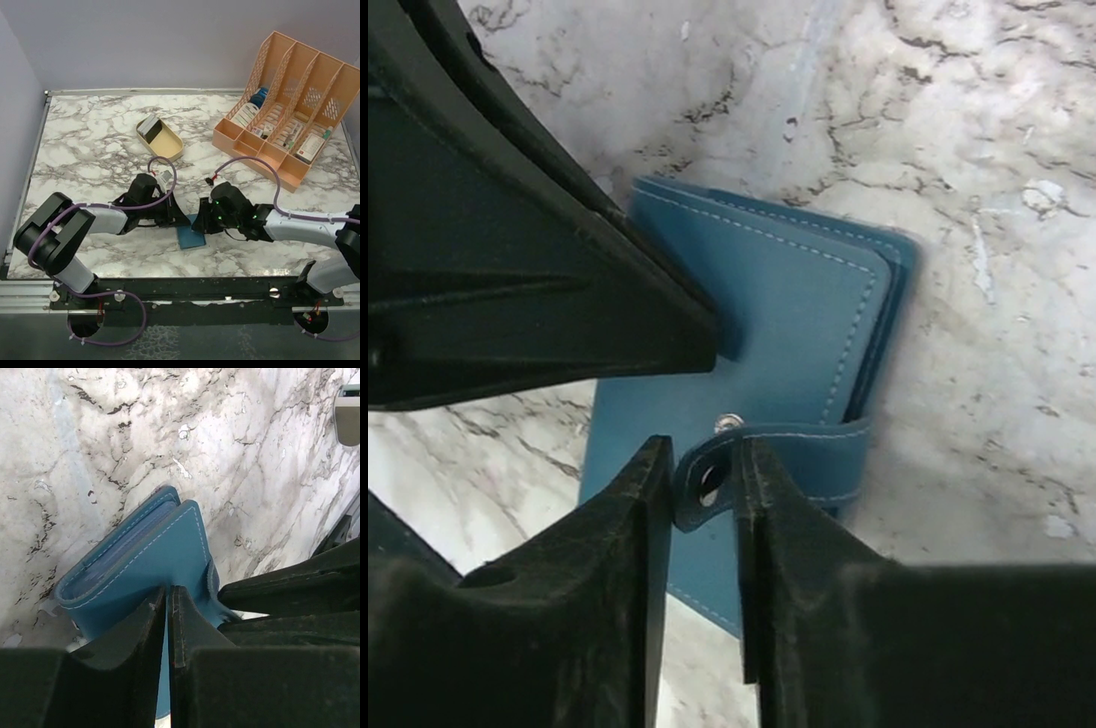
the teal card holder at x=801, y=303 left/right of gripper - Right.
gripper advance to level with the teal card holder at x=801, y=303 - 0.03 meters.
